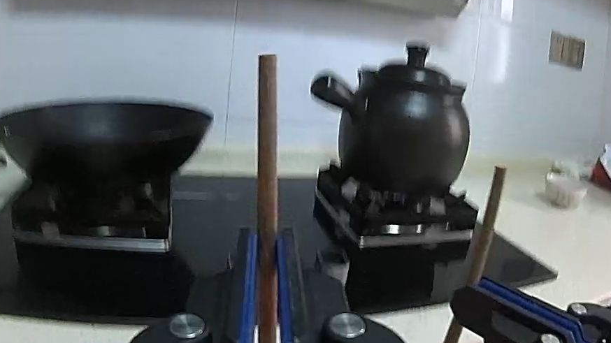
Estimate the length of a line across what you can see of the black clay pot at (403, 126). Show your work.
True span ≈ 19.7 cm
Edges: (381, 68), (424, 195)
Span in the image = sqrt((424 - 381)^2 + (195 - 68)^2) = 134 px
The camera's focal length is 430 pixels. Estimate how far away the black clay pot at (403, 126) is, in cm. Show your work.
Distance from the camera = focal length * true span / span in the image = 430 * 19.7 / 134 = 63.2 cm
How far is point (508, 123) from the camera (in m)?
1.053
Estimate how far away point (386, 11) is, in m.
0.906
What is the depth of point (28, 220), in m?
0.479
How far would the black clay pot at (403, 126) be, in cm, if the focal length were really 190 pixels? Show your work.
Distance from the camera = focal length * true span / span in the image = 190 * 19.7 / 134 = 27.9 cm
